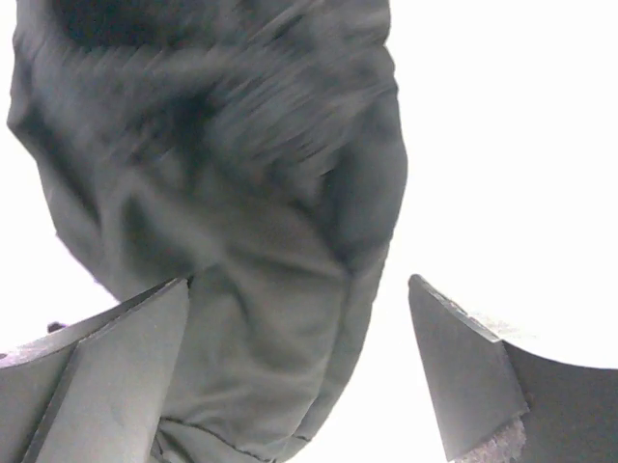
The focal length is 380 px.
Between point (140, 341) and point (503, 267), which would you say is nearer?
point (140, 341)

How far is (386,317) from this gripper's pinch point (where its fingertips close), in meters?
0.120

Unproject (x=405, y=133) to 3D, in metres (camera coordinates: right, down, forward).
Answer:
(0.046, -0.049, 0.185)

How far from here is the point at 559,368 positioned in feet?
0.194

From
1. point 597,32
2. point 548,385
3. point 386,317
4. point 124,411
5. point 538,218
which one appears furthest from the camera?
point 386,317

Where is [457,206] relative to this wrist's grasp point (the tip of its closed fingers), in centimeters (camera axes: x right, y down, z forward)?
(8.2, -3.4, 5.1)

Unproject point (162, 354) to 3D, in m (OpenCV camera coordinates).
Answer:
(-0.048, 0.039, 0.123)

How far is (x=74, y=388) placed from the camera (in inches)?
3.07

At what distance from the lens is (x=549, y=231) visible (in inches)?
7.70

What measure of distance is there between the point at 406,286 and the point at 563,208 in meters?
0.093

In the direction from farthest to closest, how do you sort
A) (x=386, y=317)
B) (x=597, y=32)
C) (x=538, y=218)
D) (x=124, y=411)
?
1. (x=386, y=317)
2. (x=538, y=218)
3. (x=597, y=32)
4. (x=124, y=411)

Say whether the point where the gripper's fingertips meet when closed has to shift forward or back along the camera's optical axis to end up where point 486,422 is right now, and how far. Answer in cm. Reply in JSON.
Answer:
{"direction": "back", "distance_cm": 6.6}

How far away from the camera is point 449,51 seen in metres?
0.163

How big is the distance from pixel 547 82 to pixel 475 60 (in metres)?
0.032

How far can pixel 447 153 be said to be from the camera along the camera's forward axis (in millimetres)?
187

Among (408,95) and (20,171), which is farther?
(20,171)

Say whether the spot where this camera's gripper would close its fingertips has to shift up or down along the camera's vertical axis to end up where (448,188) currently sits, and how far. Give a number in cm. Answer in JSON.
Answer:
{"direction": "up", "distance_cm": 4.3}

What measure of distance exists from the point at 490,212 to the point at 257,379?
146mm

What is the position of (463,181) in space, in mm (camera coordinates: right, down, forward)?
(77, -27, 193)

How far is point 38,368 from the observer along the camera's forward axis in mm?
68

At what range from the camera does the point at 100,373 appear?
87mm

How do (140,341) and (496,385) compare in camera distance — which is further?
(140,341)

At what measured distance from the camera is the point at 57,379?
7.3cm

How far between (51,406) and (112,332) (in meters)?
0.023

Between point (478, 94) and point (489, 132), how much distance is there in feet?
0.062

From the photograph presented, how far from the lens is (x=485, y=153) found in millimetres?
183

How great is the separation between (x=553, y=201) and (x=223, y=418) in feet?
0.658
